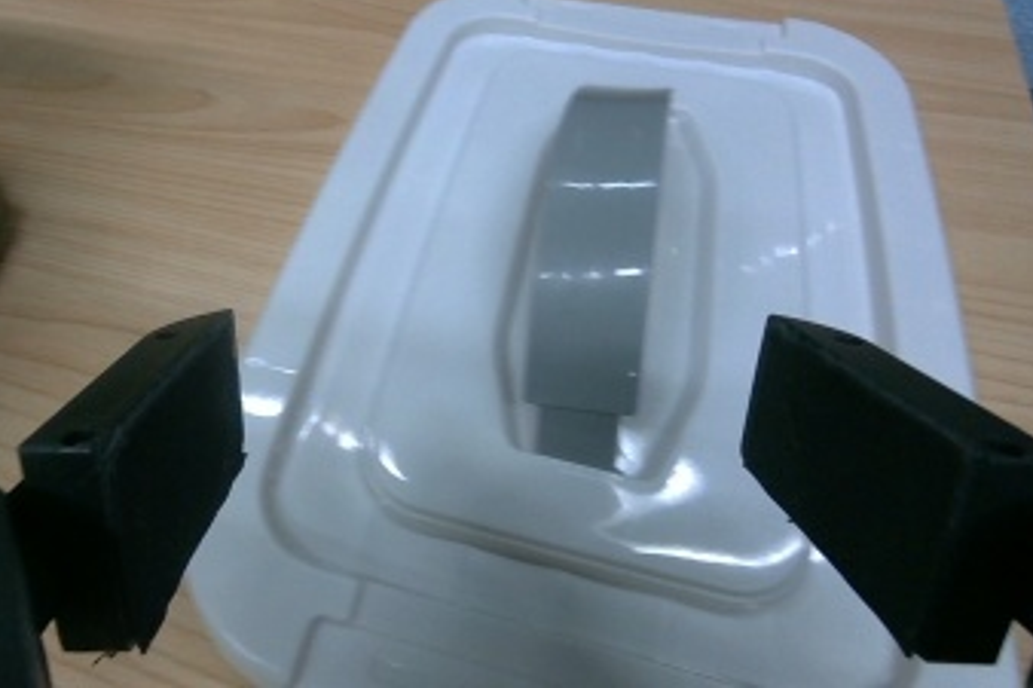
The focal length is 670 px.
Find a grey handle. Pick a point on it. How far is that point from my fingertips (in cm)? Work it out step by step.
Where the fingertips would meet: at (479, 359), depth ≈ 11.2 cm
Grey handle: at (591, 261), depth ≈ 14.4 cm
Forward = object depth - fingertip depth = 14.4 - 11.2 = 3.2 cm
Right of the fingertips ≈ 2.7 cm
Down from the fingertips ≈ -1.9 cm
Distance = sqrt(forward^2 + right^2 + down^2) = sqrt(3.2^2 + 2.7^2 + (-1.9)^2) = 4.6 cm
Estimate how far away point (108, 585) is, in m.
0.065
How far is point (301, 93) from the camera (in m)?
0.238
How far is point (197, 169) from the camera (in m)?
0.218
